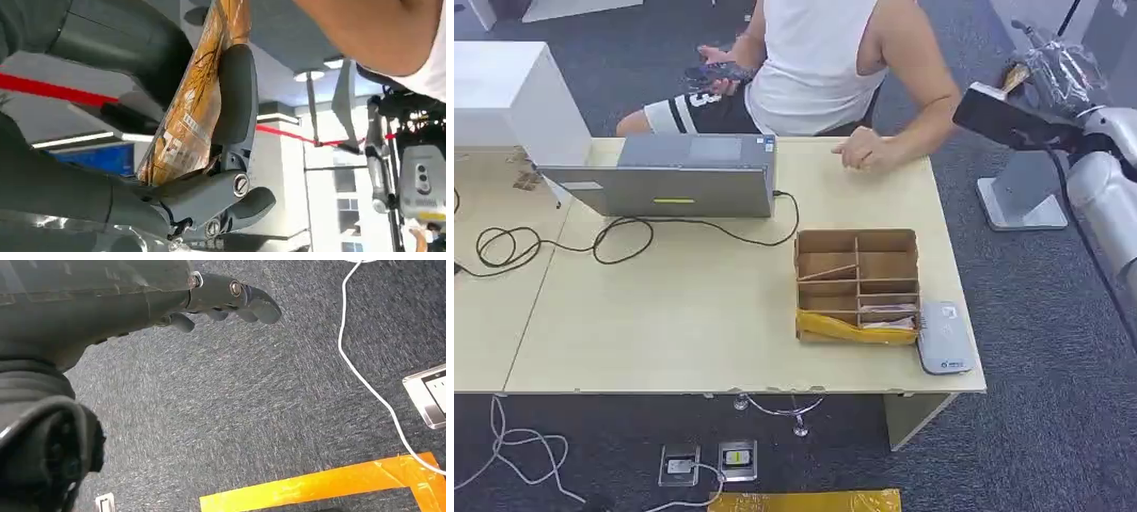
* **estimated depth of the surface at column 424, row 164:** 1.5 meters.
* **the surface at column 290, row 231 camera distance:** 5.0 meters.
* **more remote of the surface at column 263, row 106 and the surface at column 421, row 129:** The surface at column 263, row 106.
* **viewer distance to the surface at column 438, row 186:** 1.4 meters.
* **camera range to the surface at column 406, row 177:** 1.6 meters.
